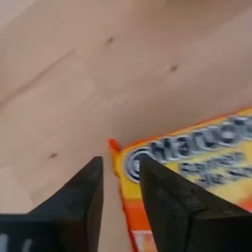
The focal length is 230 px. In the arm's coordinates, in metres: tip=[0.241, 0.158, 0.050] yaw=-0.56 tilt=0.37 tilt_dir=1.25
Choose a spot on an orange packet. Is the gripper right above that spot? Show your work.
Orange packet: at (211, 161)
Spot straight below the gripper: (122, 160)
Gap right in the image ~ 0.050 m
Gap up in the image ~ 0.001 m
Image right, in the arm's axes = (cos(yaw), sin(yaw)) = (cos(-0.56), sin(-0.56)) = (0.847, -0.531)
Image up, in the arm's axes = (-sin(yaw), cos(yaw)) = (0.531, 0.847)
Move = gap right * image right + gap up * image up = 0.050 * (0.847, -0.531) + 0.001 * (0.531, 0.847) = (0.043, -0.026) m
New position = tip + move = (0.241, 0.158) + (0.043, -0.026) = (0.284, 0.132) m
Length of the move = sqrt(0.043**2 + (-0.026)**2) = 0.050 m
Lined up (within 0.02 m)? 0.050 >= 0.02, so no
